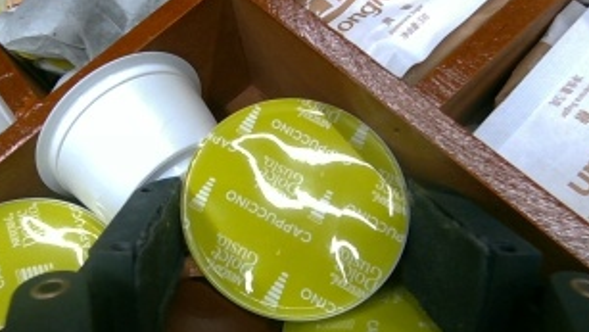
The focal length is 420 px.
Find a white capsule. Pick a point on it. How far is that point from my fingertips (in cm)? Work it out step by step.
Where the fingertips would meet: at (287, 204), depth ≈ 11.2 cm
White capsule: at (117, 123), depth ≈ 9.9 cm
Forward = object depth - fingertip depth = 9.9 - 11.2 = -1.3 cm
Right of the fingertips ≈ -4.1 cm
Down from the fingertips ≈ -2.0 cm
Total distance = sqrt(forward^2 + right^2 + down^2) = sqrt((-1.3)^2 + (-4.1)^2 + (-2.0)^2) = 4.7 cm
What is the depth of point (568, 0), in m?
0.101
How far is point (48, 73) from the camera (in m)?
0.119
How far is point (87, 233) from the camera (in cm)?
10.9
